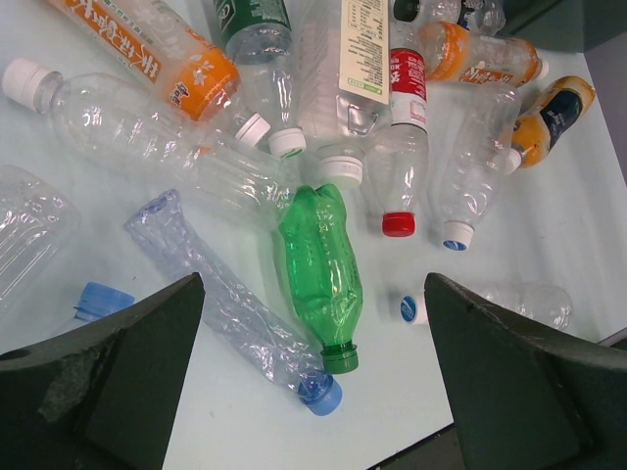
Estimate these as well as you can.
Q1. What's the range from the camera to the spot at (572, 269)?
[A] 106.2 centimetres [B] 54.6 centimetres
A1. B

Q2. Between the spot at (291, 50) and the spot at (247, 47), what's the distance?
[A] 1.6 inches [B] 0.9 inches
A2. A

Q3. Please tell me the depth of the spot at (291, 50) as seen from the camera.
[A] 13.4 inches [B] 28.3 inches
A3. A

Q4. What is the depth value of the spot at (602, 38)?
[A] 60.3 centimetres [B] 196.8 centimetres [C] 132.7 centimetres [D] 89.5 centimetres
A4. A

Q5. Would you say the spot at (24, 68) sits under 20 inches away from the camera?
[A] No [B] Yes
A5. B

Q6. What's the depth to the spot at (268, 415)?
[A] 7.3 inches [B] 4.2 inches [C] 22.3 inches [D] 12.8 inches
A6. D

